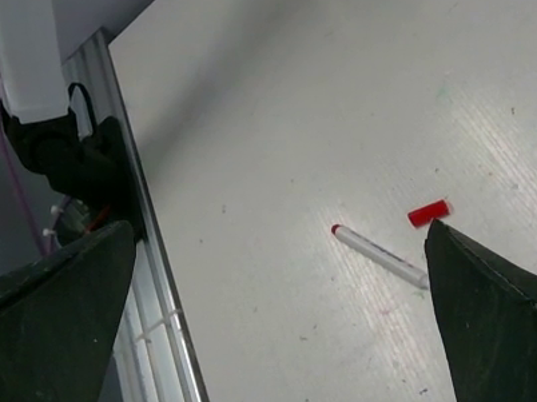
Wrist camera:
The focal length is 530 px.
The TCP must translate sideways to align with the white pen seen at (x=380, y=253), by 7 cm to the right.
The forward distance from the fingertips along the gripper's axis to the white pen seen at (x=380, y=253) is 14 cm.
